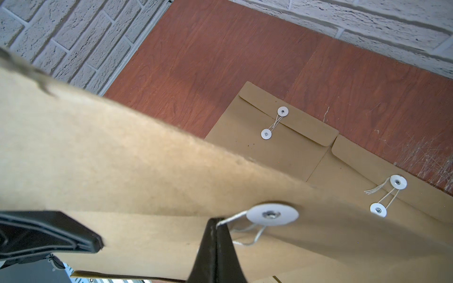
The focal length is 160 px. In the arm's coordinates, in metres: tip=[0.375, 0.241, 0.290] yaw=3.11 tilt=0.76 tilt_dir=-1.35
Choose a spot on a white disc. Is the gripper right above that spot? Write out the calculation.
White disc: pixel (272, 214)
Spot straight below the gripper: (247, 197)
Error right in the image ≈ 0.030 m
Error up in the image ≈ 0.010 m (as if seen from straight overhead; perspective puts the point's pixel below the landing spot)
Image right, in the arm's axes = (cos(yaw), sin(yaw)) = (cos(3.11), sin(3.11)) = (-1.000, 0.032)
Image up, in the arm's axes = (-sin(yaw), cos(yaw)) = (-0.032, -1.000)
Move = error right × image right + error up × image up = 0.030 × (-1.000, 0.032) + 0.010 × (-0.032, -1.000) = (-0.030, -0.009) m
Target = tip + move = (0.375, 0.241) + (-0.030, -0.009) = (0.345, 0.232) m
Distance to move = √((-0.030)² + (-0.009)²) = 0.031 m
Lined up (within 0.02 m)? 0.031 ≥ 0.02, so no
